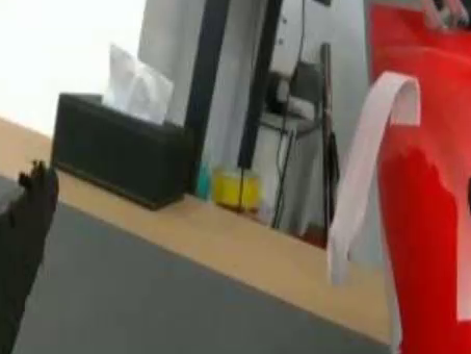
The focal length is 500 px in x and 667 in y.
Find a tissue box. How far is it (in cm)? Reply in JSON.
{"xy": [139, 158], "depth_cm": 86.6}
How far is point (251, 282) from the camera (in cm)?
65.8
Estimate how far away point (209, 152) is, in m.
1.329
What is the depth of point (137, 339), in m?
0.471
